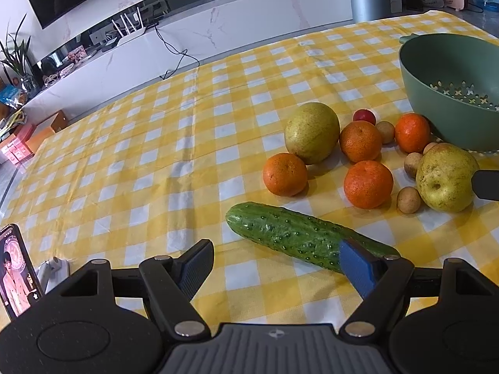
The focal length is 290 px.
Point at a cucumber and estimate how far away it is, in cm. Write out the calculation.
Location: (297, 234)
Opposite edges: (303, 260), (318, 218)
Span in pixels = √((318 − 303)² + (260 − 218)²) = 45 px
Physical span ≈ 3.8 cm
Depth = focal length × physical span / span in pixels = 290 × 3.8 / 45 = 24.5 cm
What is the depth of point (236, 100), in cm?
45.9
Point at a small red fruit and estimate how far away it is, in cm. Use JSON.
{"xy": [364, 115], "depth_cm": 33.3}
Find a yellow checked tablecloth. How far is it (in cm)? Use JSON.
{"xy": [157, 133], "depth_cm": 45.0}
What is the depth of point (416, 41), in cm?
33.0
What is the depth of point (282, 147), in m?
0.358
